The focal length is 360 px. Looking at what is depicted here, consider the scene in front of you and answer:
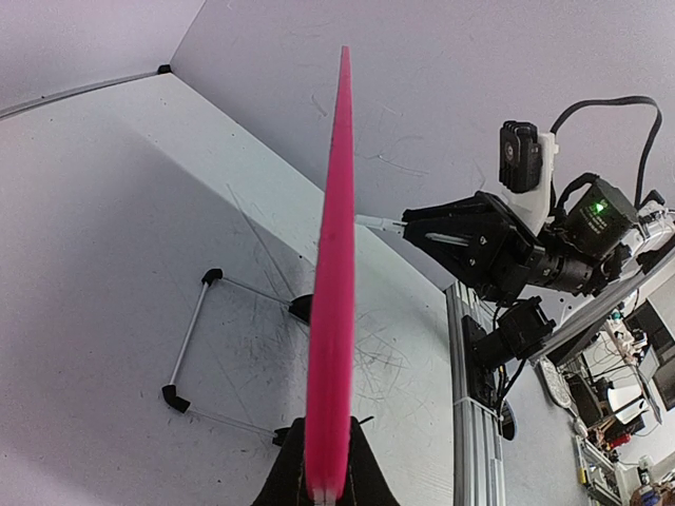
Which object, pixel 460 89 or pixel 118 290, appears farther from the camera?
pixel 460 89

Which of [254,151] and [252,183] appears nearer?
[252,183]

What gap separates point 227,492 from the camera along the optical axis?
22.5cm

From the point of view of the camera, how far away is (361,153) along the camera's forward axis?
63.8 cm

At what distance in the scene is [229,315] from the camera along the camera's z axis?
345 millimetres

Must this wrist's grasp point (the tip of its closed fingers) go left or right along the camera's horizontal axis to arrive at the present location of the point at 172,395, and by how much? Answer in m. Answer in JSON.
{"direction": "left", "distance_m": 0.124}

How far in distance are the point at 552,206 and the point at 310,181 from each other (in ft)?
1.54

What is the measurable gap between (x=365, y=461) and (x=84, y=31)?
55.2 centimetres

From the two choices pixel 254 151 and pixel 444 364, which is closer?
pixel 444 364

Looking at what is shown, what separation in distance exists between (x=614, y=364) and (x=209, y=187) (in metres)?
3.33

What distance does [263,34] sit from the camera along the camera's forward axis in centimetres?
56.3

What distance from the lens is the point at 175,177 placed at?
0.42 meters

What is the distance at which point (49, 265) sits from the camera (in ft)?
0.79

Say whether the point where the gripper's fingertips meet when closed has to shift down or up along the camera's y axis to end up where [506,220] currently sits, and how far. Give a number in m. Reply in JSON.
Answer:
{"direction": "up", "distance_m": 0.073}

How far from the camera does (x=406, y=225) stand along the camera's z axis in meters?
0.29

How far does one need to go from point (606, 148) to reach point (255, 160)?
654 mm

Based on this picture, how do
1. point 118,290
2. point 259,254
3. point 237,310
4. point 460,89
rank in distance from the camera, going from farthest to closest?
1. point 460,89
2. point 259,254
3. point 237,310
4. point 118,290

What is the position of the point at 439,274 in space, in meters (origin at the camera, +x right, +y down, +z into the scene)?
(0.225, 0.057, 0.708)

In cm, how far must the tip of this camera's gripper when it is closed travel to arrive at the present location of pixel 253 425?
22.4

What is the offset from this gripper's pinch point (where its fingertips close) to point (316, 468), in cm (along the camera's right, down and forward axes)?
(-0.2, -1.5, -4.1)

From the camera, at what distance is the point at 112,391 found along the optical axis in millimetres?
221

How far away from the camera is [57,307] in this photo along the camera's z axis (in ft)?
0.75

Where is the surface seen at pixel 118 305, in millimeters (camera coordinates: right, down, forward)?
(-181, 50, 271)

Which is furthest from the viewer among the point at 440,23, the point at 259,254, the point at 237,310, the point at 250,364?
the point at 440,23

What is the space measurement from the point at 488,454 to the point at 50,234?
1.995ft

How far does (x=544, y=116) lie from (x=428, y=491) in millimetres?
614

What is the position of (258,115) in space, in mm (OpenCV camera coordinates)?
(-131, -246, 636)
